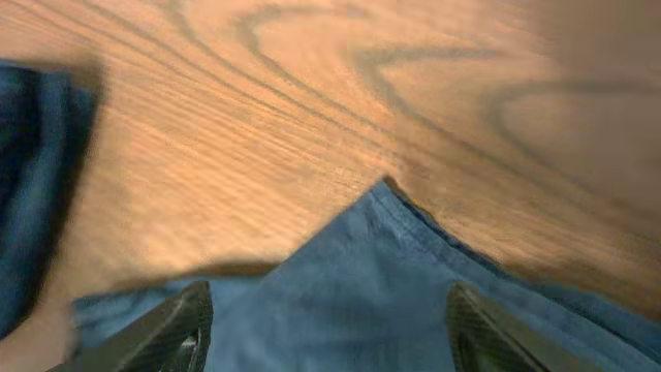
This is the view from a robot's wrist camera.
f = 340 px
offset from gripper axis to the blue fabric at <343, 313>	right 1 cm; down 10 cm
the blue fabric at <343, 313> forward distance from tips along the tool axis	9 cm
